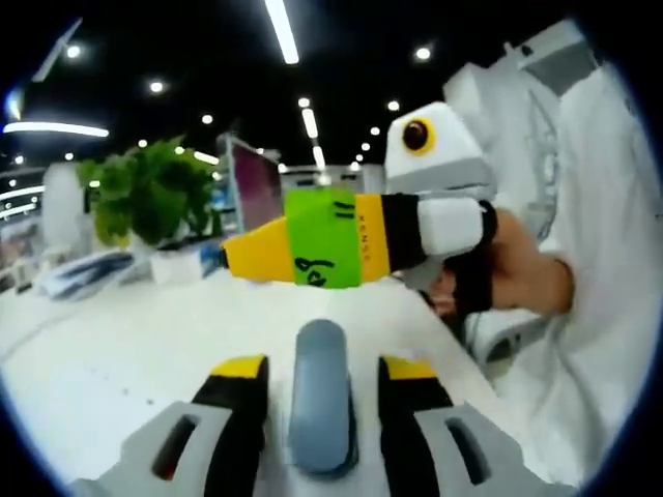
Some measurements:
- Please report the distance between the lens and the point at column 376, row 398. (Unit: mm) Just the number.
= 110
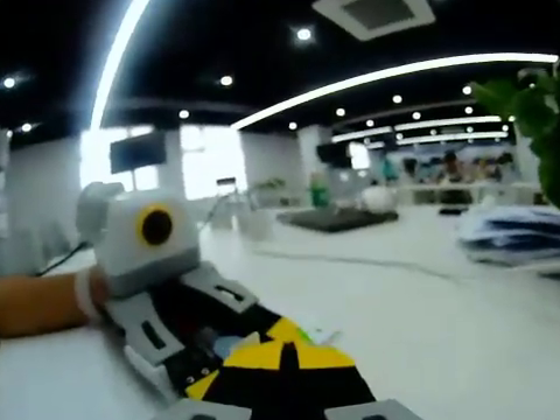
- Please report the distance between the lens and the point at column 328, row 128. (Unit: mm) Just the number.
= 5666
